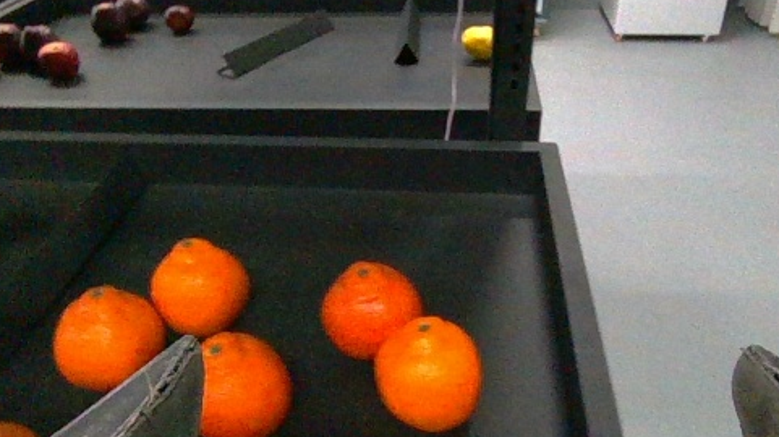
**Question:** How far does the hand need to go straight ahead to be even with the oranges at (428,371)? Use a full sentence.
**Answer:** The approach depth from the fingertips to the oranges at (428,371) is about 32.2 centimetres.

